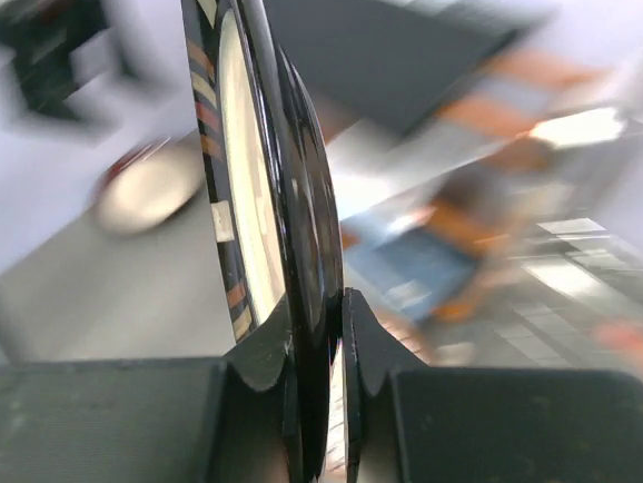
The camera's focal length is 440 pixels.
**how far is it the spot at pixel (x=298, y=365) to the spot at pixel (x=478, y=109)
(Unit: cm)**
53.7cm

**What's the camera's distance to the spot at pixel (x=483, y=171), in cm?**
58.8cm

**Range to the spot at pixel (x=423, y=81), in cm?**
44.7cm

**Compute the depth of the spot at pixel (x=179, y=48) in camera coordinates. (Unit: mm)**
822mm

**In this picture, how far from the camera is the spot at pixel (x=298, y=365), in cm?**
8.8cm

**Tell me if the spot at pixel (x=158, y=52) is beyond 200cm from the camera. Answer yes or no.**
No

